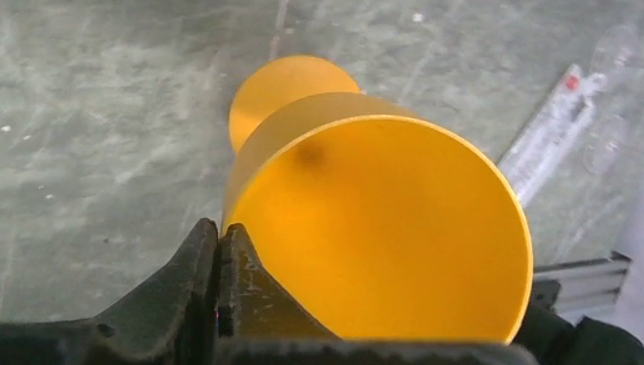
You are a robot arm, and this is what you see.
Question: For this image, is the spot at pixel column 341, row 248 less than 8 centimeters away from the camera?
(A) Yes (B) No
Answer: B

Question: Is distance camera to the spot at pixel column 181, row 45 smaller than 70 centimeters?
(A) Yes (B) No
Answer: A

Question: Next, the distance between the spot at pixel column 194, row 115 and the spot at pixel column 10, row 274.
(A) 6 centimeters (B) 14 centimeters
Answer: B

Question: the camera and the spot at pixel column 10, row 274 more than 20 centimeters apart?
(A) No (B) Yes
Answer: B

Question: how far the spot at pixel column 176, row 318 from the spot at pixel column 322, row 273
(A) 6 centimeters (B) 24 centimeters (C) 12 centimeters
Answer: C

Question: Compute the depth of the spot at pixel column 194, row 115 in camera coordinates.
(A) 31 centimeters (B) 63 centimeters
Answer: A

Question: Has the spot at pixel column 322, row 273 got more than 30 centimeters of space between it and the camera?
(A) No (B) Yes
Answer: A

